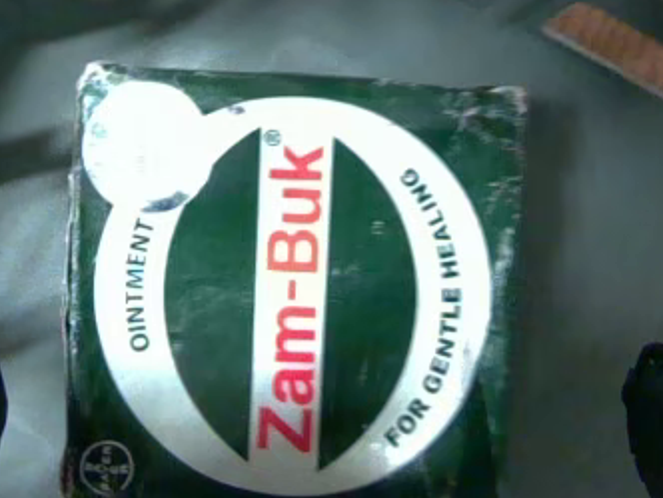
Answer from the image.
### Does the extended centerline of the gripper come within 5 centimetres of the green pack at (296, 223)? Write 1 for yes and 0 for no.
1

